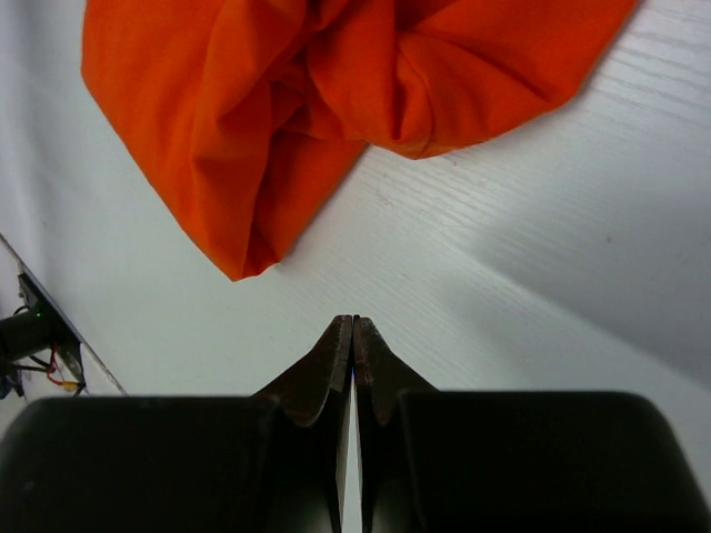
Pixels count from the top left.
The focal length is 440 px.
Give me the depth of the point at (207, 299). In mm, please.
Approximately 323 millimetres
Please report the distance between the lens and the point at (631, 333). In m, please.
Approximately 0.145 metres
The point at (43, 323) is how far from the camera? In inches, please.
Approximately 24.2 inches
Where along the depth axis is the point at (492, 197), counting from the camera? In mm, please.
Approximately 162 millimetres
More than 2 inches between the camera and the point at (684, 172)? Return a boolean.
True
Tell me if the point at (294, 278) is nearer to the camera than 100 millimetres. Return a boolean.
False
